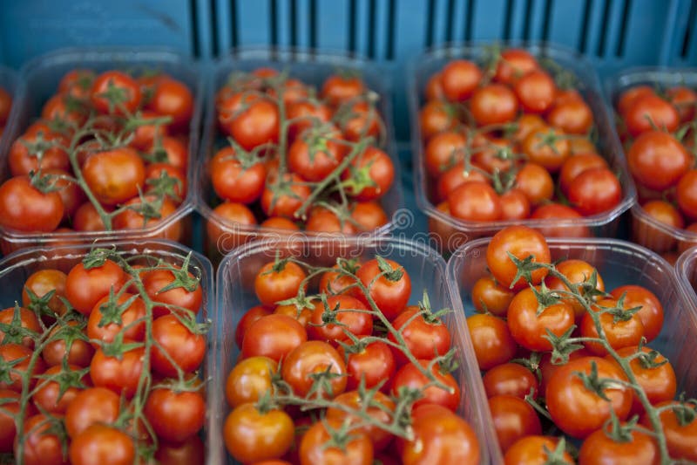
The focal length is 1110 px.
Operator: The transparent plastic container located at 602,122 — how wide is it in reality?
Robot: 11.4 cm.
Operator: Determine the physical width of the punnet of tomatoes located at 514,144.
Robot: 12.7 cm.
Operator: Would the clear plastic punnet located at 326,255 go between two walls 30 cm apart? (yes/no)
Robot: Yes.
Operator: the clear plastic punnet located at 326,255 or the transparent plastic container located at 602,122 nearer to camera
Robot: The clear plastic punnet.
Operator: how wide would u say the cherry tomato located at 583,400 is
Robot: 3.5 cm.
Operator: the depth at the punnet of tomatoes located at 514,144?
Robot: 62.7 cm.
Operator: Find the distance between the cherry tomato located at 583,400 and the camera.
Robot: 45.7 cm.
